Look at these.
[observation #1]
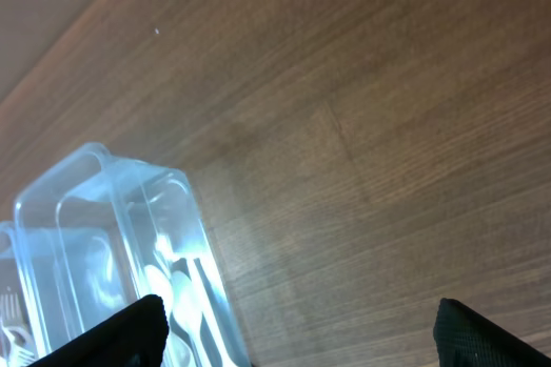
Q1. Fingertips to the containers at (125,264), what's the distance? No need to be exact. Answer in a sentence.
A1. The containers at (125,264) sits 0.35 m from the gripper's fingertips.

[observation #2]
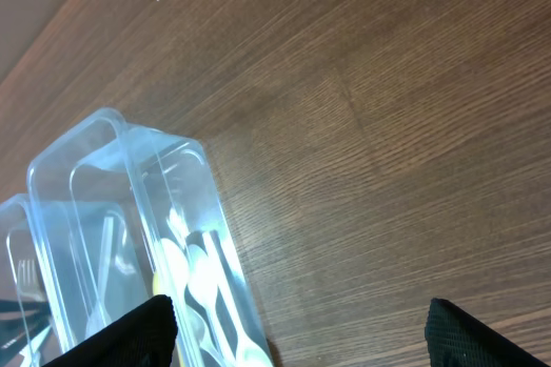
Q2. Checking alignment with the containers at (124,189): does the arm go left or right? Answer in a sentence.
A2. Aligning the TCP with the containers at (124,189) requires a shift to the left.

